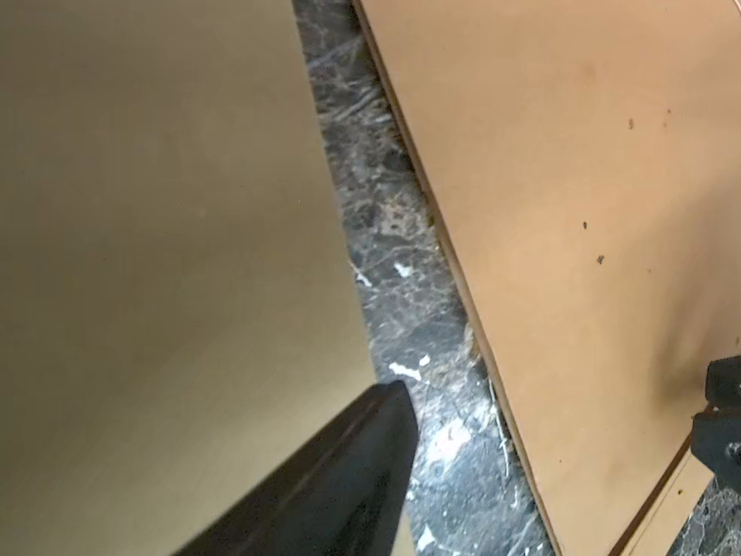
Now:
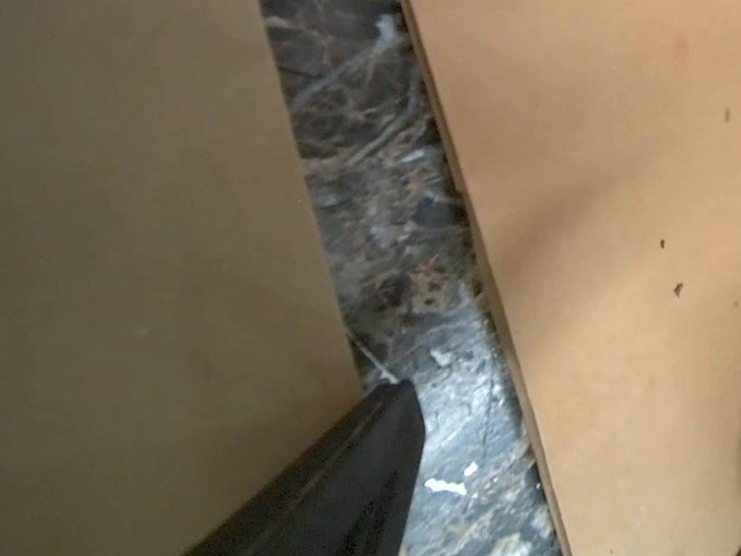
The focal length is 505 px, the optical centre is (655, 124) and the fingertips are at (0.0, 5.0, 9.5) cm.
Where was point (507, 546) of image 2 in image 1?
[452, 428]
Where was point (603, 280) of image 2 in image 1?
[539, 253]
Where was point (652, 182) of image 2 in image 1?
[573, 179]
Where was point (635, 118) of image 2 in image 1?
[555, 123]
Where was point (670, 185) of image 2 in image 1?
[588, 176]
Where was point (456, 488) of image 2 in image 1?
[413, 374]
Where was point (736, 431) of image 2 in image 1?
[651, 367]
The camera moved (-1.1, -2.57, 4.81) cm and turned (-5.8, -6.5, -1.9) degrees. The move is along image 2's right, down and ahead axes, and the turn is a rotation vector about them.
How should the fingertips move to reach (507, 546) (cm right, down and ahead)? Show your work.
Same point in image 1: (452, 428)
Lens distortion: small
Corrected for the turn = (452, 428) rotated by (5.8, 6.5, 1.9) degrees = (516, 347)
Parallax in y = 347 - 546 = -199 px
Pixels from centre = 347 - 124 = 223 px
Depth = (focal length * move down - pixels from centre * move ahead) / parallax = (505 * (-2.57) - 223 * 4.81) / (-199) = (-1297.85 - 1072.63) / (-199) = -2370.48 / (-199) = 11.9 cm
Right of the camera ≈ -3.5 cm
Down from the camera ≈ 9.3 cm
From the fingertips = (right, down, depth) - fingertips = (-3.5, 9.3, 11.9) - (0.0, 5.0, 9.5) = (-3.5, 4.3, 2.4) cm
Between the fingers? no
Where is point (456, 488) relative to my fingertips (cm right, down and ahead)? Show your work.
Same point in image 1: (413, 374)
Lens distortion: small
Corrected for the turn = (413, 374) rotated by (5.8, 6.5, 1.9) degrees = (482, 297)
Parallax in y = 297 - 488 = -191 px
Pixels from centre = 297 - 124 = 173 px
Depth = (focal length * move down - pixels from centre * move ahead) / parallax = (505 * (-2.57) - 173 * 4.81) / (-191) = (-1297.85 - 832.13) / (-191) = -2129.98 / (-191) = 11.2 cm
Right of the camera ≈ -4.4 cm
Down from the camera ≈ 7.6 cm
From the fingertips = (right, down, depth) - fingertips = (-4.4, 7.6, 11.2) - (0.0, 5.0, 9.5) = (-4.4, 2.6, 1.7) cm
Between the fingers? no
